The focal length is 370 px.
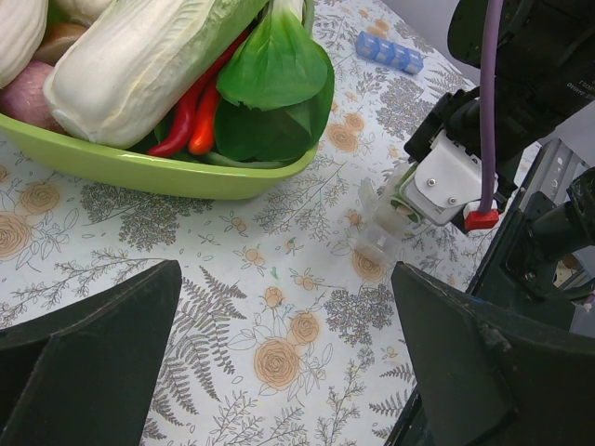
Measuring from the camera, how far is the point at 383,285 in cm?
38.2

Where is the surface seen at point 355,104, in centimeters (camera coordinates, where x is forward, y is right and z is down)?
(50.8, 9.1, -17.0)

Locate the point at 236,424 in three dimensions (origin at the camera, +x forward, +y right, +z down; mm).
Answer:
(272, -40, 149)

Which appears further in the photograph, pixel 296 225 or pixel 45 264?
pixel 296 225

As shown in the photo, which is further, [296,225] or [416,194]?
[296,225]

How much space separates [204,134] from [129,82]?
0.075 meters

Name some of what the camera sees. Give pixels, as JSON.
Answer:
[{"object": "clear pill strip", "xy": [376, 233]}]

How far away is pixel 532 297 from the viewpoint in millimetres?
458

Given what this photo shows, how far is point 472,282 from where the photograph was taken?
0.432 meters

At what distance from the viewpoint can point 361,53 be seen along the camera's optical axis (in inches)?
22.40

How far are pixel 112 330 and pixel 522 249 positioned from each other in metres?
0.532

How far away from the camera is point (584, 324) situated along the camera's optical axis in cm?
47.4

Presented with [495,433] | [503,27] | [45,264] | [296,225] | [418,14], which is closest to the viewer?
[495,433]

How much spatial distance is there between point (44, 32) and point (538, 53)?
331 millimetres

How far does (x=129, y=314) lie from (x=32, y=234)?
0.237m

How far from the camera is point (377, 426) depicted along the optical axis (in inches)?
12.23

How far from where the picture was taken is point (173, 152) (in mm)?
287

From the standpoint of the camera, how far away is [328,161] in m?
0.437
